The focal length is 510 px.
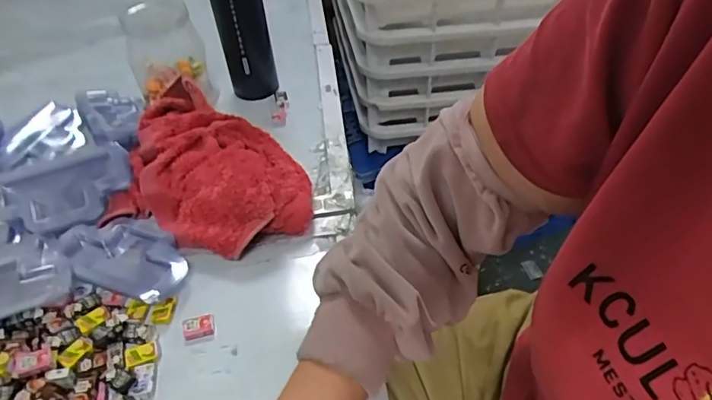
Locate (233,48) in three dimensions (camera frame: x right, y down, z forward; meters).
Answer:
(-0.173, -0.215, 0.727)

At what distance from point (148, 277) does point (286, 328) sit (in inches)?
5.52

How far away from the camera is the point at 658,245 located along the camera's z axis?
209 mm

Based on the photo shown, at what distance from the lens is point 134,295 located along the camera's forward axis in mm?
467

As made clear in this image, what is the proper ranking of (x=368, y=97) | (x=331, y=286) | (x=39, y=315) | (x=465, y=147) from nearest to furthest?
(x=465, y=147)
(x=331, y=286)
(x=39, y=315)
(x=368, y=97)

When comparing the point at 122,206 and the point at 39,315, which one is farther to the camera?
the point at 122,206

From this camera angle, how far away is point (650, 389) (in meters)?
0.22

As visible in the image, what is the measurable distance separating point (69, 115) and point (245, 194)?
328 mm

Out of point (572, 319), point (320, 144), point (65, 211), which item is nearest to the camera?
point (572, 319)

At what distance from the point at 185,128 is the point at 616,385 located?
1.663ft

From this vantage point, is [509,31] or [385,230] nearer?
[385,230]

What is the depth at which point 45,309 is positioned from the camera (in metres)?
0.46

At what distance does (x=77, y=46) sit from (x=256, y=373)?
0.68 meters

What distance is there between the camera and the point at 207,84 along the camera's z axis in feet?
2.24

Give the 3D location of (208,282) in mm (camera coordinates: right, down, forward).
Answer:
(-141, 79, 491)

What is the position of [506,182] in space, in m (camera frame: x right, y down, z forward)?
(0.090, -0.011, 0.308)

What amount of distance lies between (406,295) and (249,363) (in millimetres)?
183

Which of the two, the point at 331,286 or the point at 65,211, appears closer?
the point at 331,286

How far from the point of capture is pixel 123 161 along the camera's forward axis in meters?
0.55

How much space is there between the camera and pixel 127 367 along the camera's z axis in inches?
16.93

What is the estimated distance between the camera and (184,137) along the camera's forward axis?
578mm

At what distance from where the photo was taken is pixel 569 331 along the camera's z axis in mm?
256

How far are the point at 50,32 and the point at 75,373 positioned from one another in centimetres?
62.3
